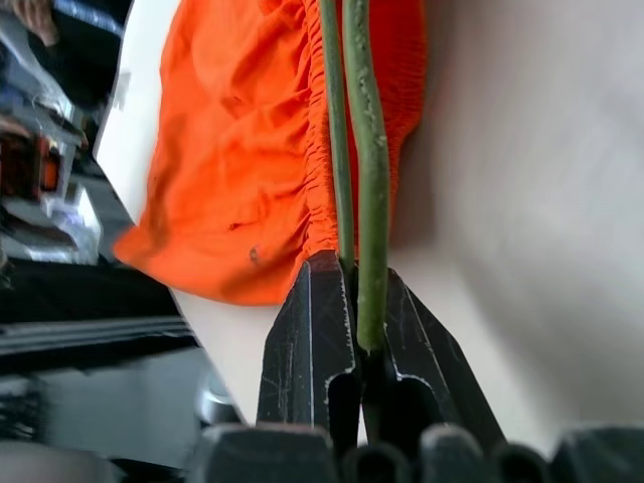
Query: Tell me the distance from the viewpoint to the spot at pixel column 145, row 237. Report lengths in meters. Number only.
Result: 0.344
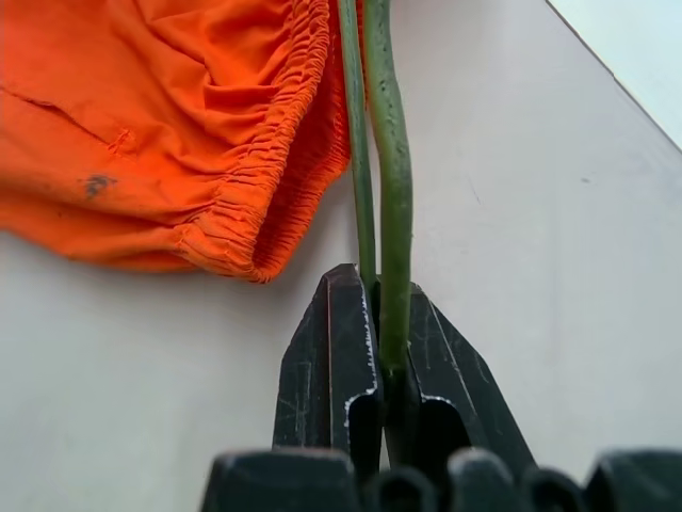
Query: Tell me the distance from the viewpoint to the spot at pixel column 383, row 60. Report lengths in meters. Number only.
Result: 0.064
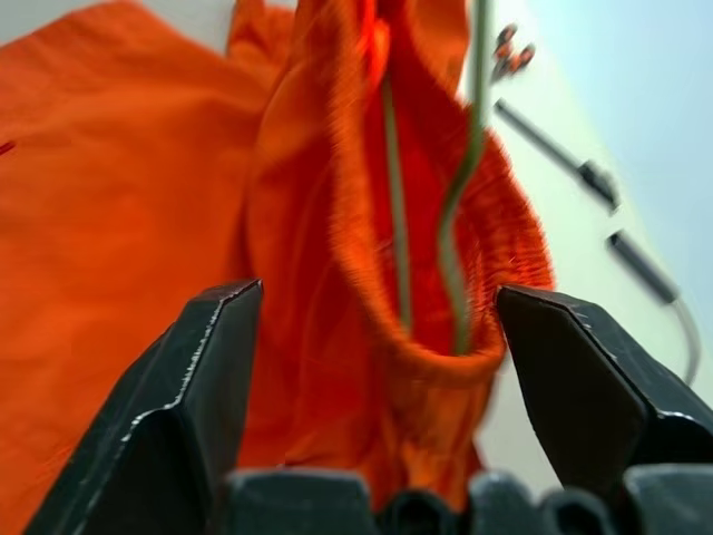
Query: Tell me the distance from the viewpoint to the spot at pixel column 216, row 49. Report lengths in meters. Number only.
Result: 0.279
